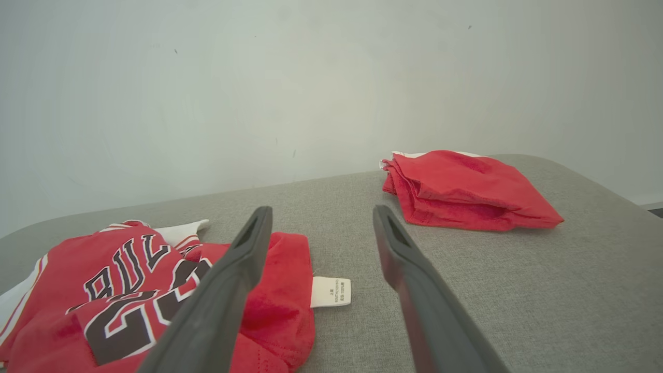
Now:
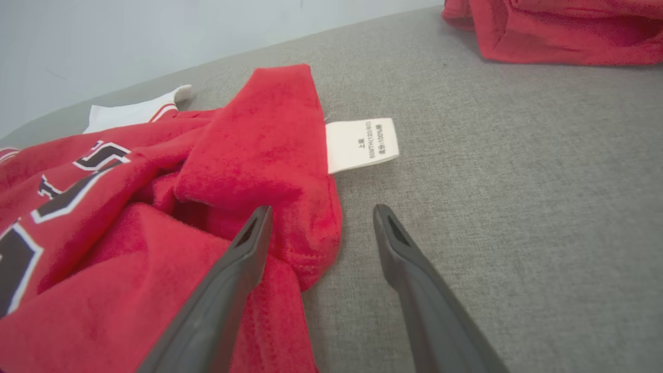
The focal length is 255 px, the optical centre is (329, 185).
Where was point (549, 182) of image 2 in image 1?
hidden
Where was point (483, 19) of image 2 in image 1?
[403, 198]
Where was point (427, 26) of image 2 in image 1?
[376, 190]
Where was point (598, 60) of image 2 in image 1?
[473, 227]
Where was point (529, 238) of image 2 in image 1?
hidden
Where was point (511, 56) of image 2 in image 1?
[422, 221]
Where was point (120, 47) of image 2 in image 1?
[143, 169]
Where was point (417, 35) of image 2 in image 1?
[369, 197]
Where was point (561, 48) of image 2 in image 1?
[449, 219]
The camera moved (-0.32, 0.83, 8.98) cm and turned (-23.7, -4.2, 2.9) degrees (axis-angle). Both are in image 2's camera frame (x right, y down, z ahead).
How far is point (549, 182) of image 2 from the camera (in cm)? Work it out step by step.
Same point in image 1: hidden, so can't triangulate
Depth ≈ 11.1 cm
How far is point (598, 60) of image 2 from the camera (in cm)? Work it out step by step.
Same point in image 1: (473, 227)
Lens distortion: too large to triangulate
Depth ≈ 14.5 cm
